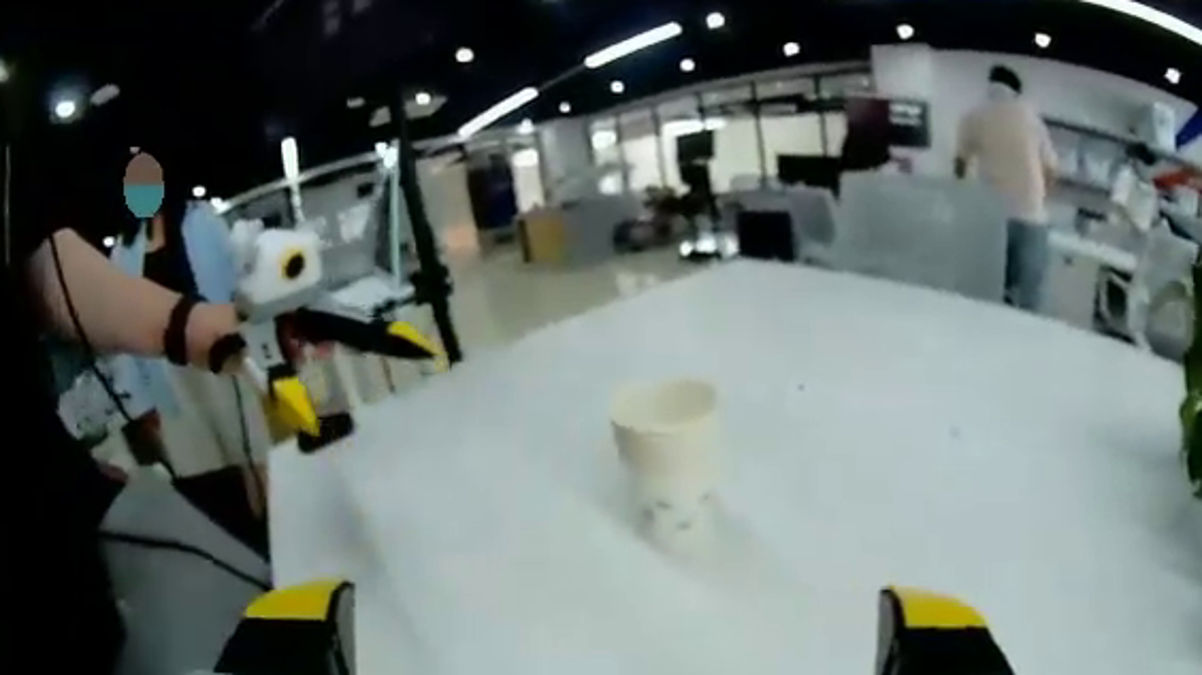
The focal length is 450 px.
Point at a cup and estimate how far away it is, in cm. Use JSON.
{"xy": [680, 433], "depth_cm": 28.3}
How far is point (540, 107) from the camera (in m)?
4.822
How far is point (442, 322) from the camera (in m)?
0.858
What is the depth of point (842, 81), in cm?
386.4
